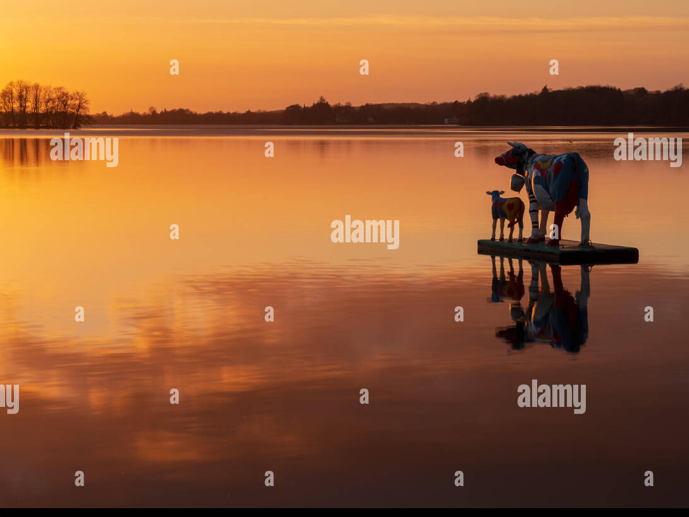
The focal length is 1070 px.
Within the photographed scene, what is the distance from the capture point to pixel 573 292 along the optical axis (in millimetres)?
24043

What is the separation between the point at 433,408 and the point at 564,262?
49.5 ft

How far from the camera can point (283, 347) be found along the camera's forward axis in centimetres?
1844

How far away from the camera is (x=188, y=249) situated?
107 feet

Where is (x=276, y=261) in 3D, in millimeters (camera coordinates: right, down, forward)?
(-1909, 71, 29902)

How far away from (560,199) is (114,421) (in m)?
17.8

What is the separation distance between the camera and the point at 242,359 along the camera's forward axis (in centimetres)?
1745

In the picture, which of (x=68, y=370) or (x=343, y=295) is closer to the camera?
(x=68, y=370)

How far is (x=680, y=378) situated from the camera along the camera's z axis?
16.0m

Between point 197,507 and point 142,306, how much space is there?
1192 cm

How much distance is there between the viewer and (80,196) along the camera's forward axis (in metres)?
54.3

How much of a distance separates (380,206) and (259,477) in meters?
35.9

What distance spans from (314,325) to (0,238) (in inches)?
752

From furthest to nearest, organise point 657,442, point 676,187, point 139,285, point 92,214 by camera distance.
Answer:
point 676,187 → point 92,214 → point 139,285 → point 657,442

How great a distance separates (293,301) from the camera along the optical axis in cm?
2302

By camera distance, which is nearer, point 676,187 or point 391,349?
point 391,349

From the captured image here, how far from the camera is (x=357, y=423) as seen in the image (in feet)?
45.2

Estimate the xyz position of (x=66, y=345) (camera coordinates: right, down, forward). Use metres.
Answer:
(-4.86, 1.51, 18.73)

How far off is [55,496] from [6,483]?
715 millimetres

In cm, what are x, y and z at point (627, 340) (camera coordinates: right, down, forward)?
(501, 144, 1879)

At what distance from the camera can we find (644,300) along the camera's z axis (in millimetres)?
22924

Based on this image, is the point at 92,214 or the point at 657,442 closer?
the point at 657,442

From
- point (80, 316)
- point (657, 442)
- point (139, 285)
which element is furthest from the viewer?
point (139, 285)
